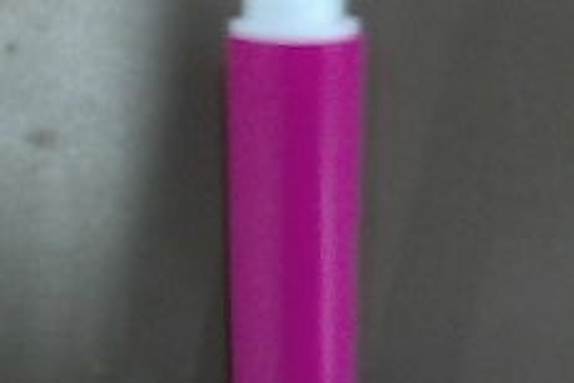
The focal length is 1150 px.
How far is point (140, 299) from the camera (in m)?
0.149
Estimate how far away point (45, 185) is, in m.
0.146
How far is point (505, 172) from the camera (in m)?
0.148
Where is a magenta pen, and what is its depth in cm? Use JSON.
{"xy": [294, 48], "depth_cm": 13.2}
